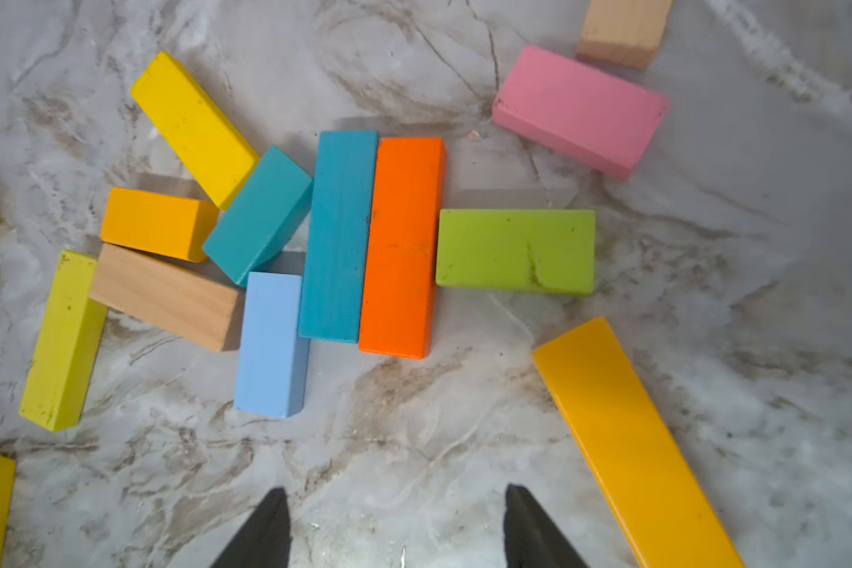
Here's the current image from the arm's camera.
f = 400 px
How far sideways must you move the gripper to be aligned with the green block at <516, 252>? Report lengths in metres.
Right: 0.045 m.
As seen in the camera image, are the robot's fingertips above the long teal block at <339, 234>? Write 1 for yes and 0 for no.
0.
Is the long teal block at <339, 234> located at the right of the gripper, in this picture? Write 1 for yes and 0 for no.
0
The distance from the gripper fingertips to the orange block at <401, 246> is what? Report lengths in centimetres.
10.0 cm.
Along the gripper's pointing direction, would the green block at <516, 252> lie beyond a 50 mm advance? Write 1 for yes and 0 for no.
1
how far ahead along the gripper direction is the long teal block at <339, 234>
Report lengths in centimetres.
10.6 cm.
